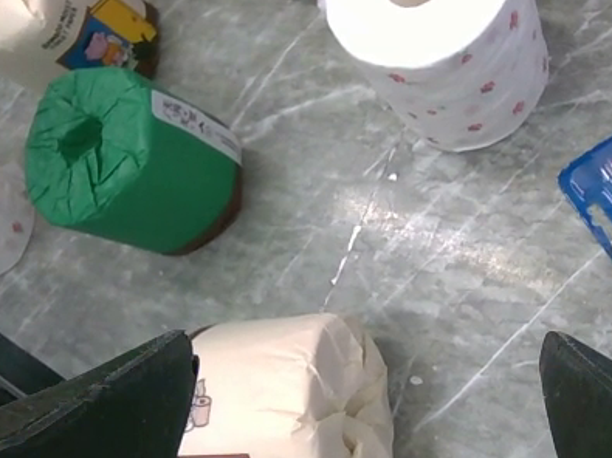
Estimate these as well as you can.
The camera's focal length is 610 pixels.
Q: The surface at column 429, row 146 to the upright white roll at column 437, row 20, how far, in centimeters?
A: 12.3 cm
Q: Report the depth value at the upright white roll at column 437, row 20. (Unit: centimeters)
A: 31.2 cm
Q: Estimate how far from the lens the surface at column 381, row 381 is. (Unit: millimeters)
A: 377 mm
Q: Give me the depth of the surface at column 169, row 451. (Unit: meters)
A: 0.135 m
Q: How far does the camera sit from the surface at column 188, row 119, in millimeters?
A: 432 mm
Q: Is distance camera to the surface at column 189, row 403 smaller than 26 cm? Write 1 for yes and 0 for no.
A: 1
